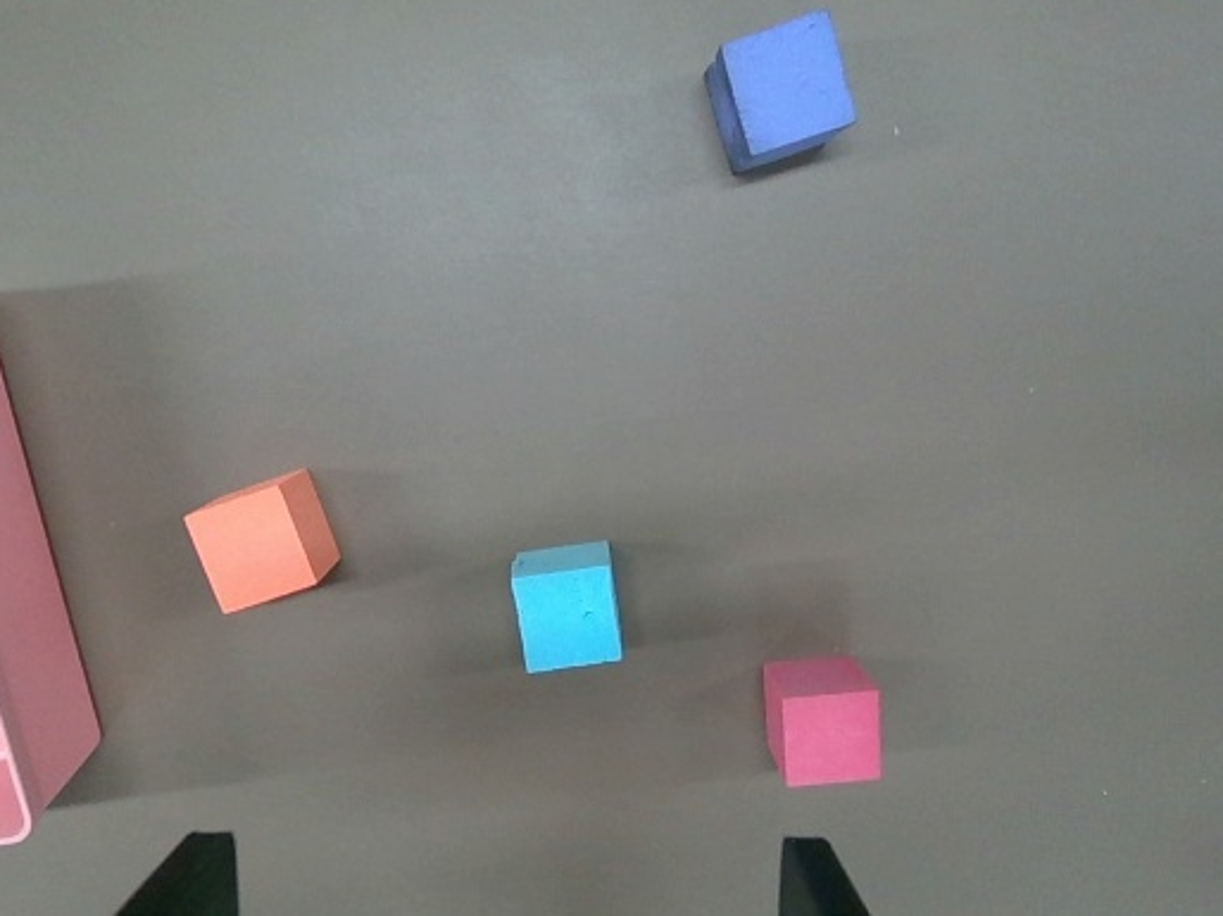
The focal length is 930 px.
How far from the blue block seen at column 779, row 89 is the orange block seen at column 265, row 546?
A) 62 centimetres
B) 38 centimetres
B) 38 centimetres
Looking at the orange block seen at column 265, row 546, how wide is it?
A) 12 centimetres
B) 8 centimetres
B) 8 centimetres
